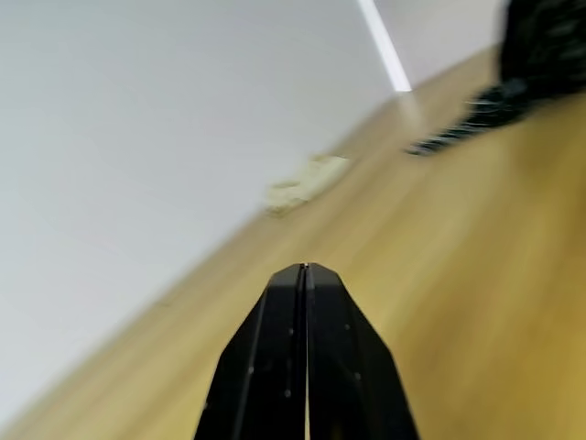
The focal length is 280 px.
farther from camera (the spot at [52, 368] vs the spot at [330, 295]) - the spot at [52, 368]
farthest of the spot at [276, 199] and the spot at [91, 294] - the spot at [276, 199]
the spot at [15, 241] observed depth - 481mm
farther from camera (the spot at [43, 271] vs the spot at [175, 278]) - the spot at [175, 278]
3D dist the spot at [330, 295] to the spot at [15, 241] - 649mm
distance between the spot at [43, 271] and the spot at [276, 199] - 480mm
